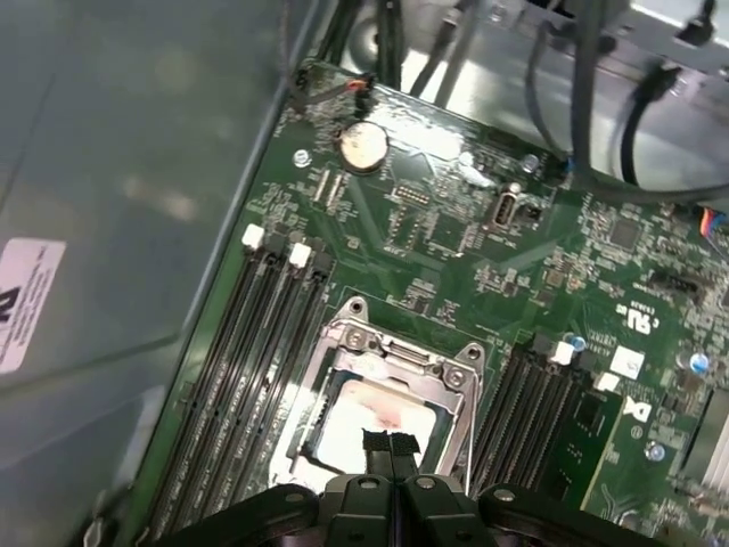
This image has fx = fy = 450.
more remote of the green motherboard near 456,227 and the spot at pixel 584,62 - The green motherboard near 456,227.
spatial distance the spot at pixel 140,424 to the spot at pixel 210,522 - 125 mm.
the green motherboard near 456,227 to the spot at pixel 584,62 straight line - 82 mm.
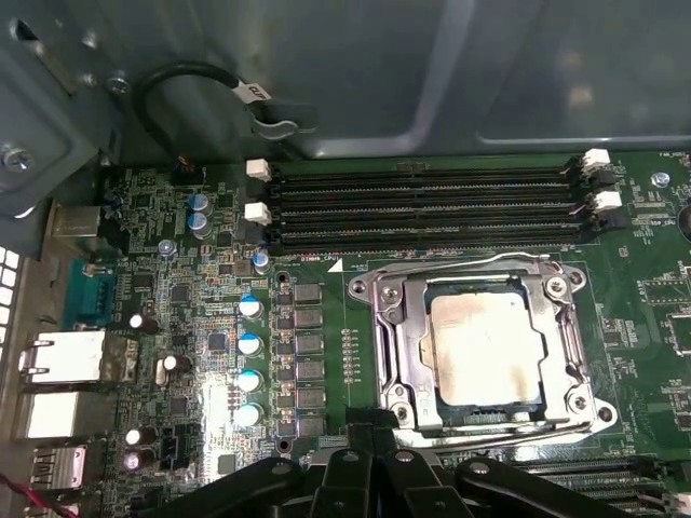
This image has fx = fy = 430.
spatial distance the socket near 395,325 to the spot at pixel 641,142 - 151 mm.
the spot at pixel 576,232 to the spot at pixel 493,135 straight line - 57 mm.
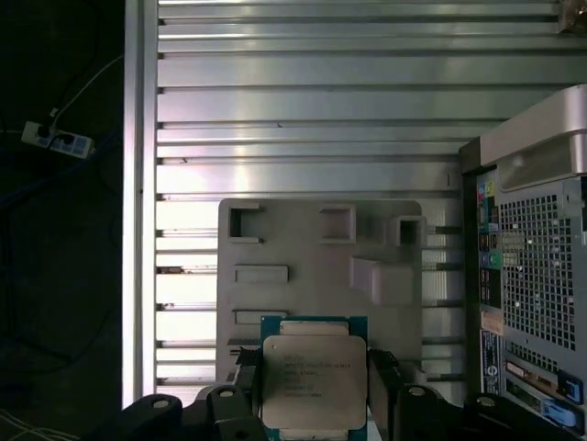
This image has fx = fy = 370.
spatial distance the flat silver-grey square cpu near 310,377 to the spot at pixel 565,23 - 480 mm.
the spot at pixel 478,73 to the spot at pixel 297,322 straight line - 383 mm.
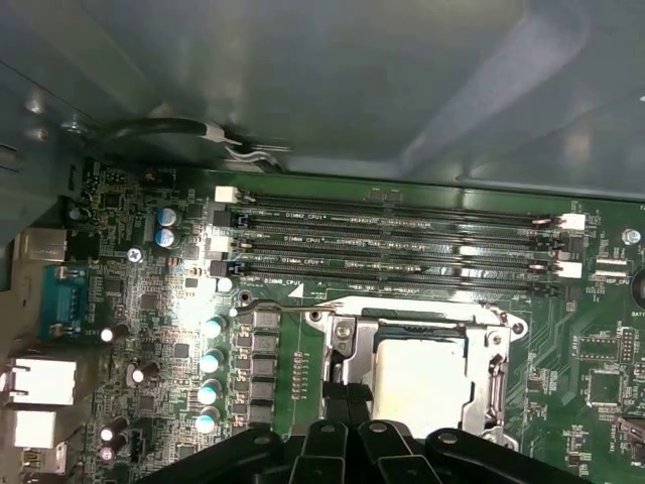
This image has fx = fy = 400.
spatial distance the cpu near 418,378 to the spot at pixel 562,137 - 112 mm.
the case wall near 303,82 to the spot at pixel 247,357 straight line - 127 mm.
